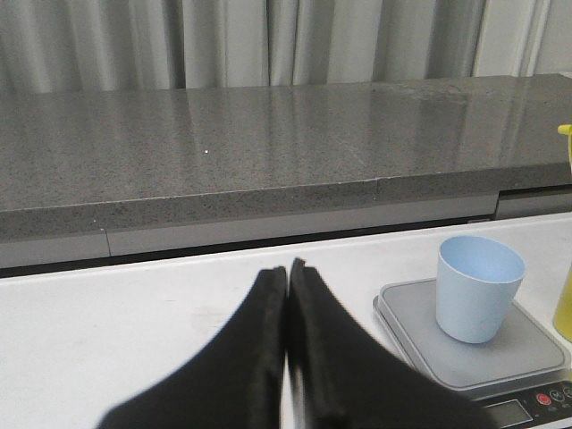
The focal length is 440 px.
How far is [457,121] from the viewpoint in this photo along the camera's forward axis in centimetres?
87.6

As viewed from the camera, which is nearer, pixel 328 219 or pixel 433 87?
pixel 328 219

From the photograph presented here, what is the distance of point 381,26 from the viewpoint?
46.66 inches

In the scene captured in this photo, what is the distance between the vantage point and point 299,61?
116.0 cm

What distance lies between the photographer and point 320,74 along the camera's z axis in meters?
1.227

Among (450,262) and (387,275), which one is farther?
(387,275)

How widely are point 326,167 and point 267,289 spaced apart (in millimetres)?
554

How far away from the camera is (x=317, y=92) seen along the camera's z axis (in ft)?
3.593

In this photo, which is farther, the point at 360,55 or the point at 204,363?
the point at 360,55

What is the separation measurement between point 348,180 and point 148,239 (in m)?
0.286

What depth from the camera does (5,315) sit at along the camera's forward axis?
0.508m

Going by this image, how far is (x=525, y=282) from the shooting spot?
56.4cm

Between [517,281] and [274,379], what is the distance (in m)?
0.357

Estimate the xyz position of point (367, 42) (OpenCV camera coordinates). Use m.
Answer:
(0.218, -0.410, 1.185)

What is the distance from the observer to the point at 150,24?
3.443 feet

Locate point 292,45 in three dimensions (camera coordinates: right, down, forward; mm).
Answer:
(15, -387, 1139)

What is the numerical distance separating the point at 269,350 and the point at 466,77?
1348 millimetres

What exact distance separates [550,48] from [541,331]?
3.739ft

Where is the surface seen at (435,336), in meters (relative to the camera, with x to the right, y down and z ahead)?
(0.145, 0.138, 0.428)

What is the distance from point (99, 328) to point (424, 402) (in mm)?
501

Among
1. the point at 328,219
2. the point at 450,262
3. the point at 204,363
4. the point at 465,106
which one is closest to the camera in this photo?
the point at 204,363

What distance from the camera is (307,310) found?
94 mm

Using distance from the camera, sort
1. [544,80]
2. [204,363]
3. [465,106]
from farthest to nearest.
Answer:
[544,80] > [465,106] > [204,363]
